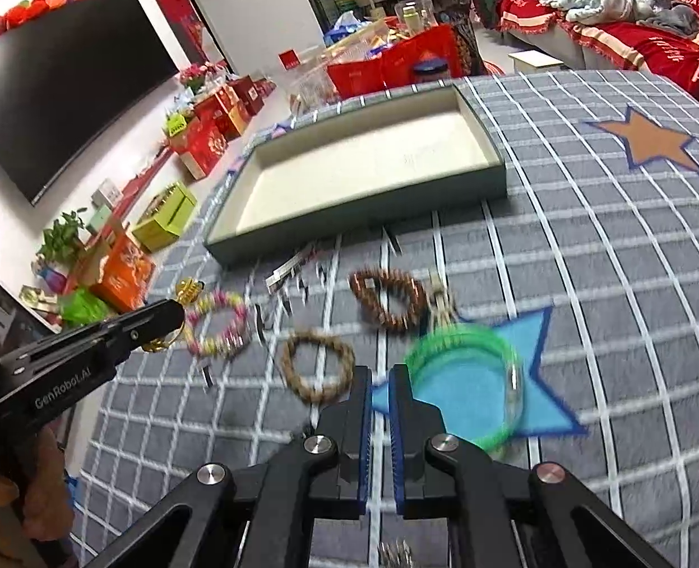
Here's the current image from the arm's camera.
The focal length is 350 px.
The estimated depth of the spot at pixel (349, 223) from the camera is 29.8 centimetres.
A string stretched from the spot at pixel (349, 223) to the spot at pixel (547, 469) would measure 26.0 centimetres.
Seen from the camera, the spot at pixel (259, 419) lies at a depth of 22.2 centimetres.
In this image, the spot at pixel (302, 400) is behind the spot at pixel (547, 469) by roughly 15.8 centimetres.
